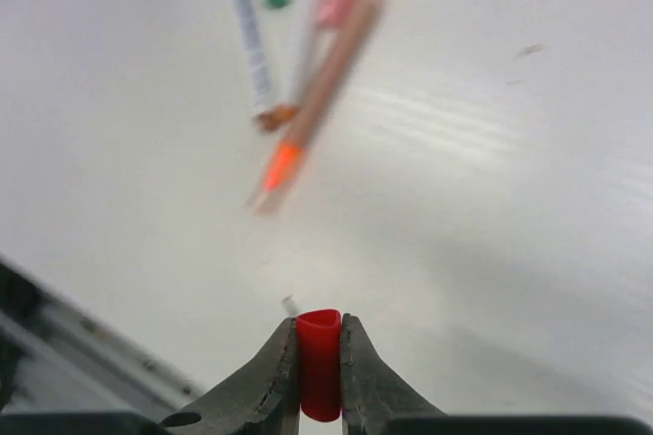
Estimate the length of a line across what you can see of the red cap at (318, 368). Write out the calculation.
Physical size ~ 3.0 cm
Opposite edges: (318, 310), (318, 419)
Apparent size = 419 - 310 = 109 px
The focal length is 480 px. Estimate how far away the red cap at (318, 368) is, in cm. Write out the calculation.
Distance = focal length * physical size / apparent size = 480 * 3.0 / 109 = 13.2 cm
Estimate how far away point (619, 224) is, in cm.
18.5
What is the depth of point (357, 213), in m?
0.230
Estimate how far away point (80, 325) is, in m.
0.320
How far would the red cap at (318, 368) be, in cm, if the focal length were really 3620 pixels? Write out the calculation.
Distance = focal length * physical size / apparent size = 3620 * 3.0 / 109 = 99.6 cm
